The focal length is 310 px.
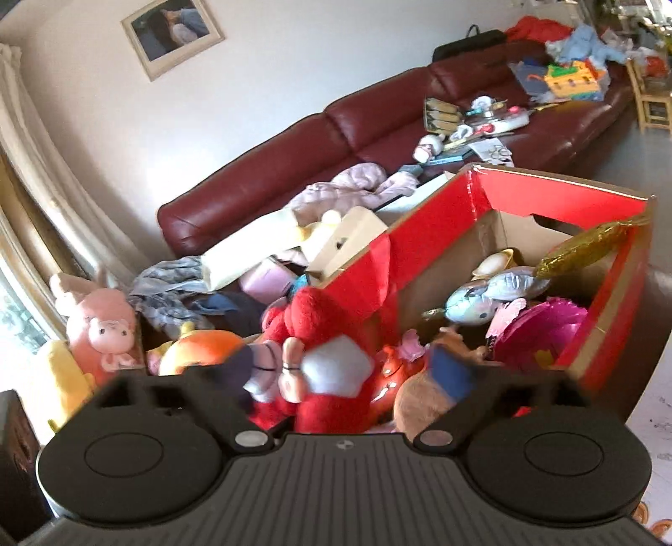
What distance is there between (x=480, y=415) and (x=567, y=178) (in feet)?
1.040

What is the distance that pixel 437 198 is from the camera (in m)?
0.374

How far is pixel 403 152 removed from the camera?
1341 millimetres

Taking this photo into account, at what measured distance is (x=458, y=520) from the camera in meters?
0.035

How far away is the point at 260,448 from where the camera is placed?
53mm

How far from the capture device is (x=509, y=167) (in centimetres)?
33.2

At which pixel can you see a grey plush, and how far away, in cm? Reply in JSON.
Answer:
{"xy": [487, 298], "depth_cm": 34.3}

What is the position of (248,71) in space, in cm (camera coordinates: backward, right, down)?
(-128.0, -47.7, -99.4)

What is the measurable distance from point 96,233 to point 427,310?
1.319m

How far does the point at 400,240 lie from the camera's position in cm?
36.7

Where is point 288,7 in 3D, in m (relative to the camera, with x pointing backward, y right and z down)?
(-1.216, -0.302, -1.410)

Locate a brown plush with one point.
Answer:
(424, 386)

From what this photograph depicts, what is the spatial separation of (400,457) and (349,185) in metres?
1.224

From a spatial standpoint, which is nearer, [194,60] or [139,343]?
[139,343]

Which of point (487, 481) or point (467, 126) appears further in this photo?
point (467, 126)

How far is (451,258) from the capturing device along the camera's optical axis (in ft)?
1.354

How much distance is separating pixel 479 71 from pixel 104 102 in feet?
6.758

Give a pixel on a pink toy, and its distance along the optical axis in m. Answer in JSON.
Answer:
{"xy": [542, 331], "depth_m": 0.270}

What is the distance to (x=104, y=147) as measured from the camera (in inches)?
44.15

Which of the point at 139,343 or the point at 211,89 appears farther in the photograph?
the point at 211,89
